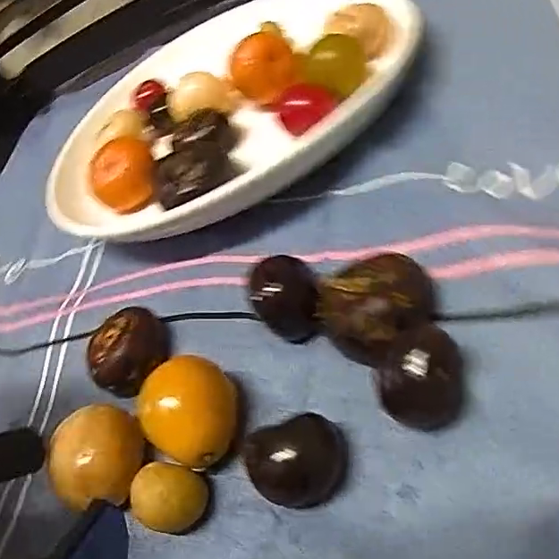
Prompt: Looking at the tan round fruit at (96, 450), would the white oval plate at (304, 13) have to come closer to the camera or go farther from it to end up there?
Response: closer

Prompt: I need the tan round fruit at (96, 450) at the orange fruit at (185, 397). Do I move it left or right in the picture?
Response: right

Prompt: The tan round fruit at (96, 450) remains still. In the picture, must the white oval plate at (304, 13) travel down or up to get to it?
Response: down

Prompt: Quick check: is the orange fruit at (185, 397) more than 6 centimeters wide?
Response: Nope.

